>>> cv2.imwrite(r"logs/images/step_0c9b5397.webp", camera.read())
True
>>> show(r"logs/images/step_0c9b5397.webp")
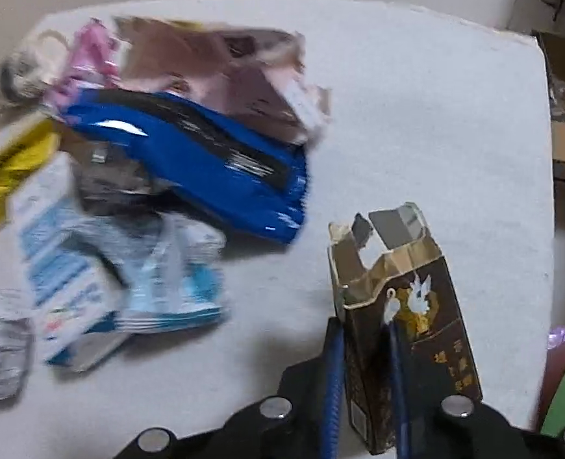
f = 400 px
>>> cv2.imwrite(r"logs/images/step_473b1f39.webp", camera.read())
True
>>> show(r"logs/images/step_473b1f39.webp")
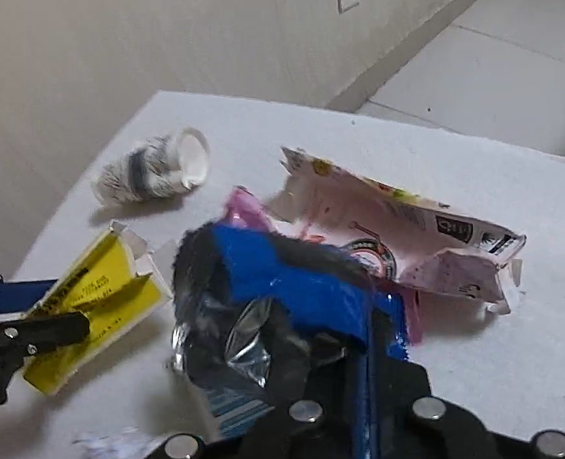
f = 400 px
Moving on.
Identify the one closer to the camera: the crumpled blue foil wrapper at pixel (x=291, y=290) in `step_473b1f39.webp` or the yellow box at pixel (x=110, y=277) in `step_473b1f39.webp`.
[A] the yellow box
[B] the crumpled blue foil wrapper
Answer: B
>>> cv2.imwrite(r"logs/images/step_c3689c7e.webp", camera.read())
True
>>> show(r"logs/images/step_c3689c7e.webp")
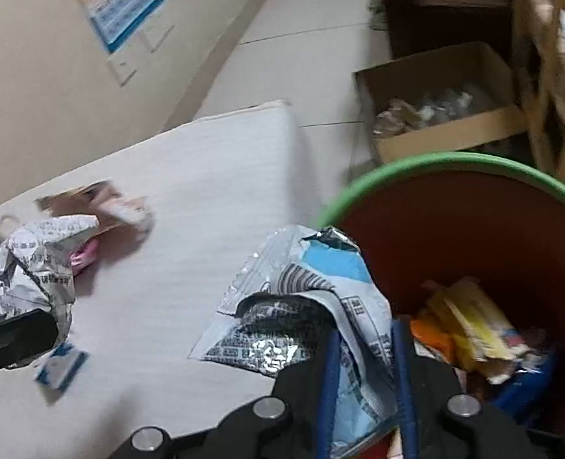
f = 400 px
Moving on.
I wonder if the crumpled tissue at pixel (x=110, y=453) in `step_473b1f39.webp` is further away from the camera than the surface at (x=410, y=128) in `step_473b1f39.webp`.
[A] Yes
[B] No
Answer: B
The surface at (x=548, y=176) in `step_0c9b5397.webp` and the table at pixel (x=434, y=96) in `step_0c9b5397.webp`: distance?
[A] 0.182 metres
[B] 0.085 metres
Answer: B
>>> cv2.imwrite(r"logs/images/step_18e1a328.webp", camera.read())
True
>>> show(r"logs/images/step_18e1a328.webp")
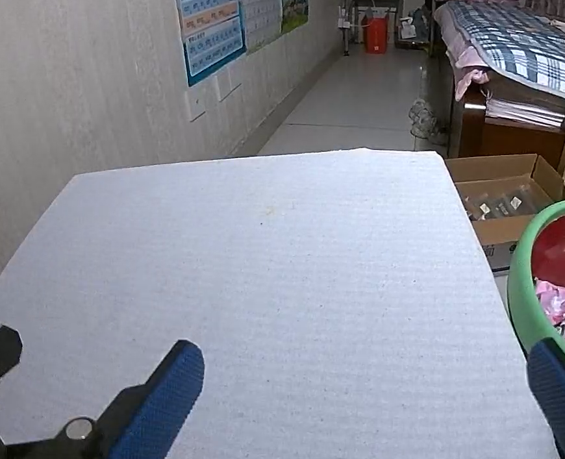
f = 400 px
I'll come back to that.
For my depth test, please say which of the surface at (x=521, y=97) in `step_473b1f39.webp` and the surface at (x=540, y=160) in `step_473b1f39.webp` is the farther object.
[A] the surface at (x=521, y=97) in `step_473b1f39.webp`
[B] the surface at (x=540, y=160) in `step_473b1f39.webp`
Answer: A
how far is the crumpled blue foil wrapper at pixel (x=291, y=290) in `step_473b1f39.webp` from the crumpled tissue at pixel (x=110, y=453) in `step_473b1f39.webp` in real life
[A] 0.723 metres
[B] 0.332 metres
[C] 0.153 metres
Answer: C
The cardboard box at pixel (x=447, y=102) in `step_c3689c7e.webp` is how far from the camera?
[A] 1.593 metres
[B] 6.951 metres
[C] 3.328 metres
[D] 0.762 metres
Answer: D
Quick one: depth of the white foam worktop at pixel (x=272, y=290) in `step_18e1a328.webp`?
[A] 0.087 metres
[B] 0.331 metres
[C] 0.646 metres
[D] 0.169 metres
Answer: B
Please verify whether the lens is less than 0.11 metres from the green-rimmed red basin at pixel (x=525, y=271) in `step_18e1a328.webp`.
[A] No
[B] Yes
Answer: A
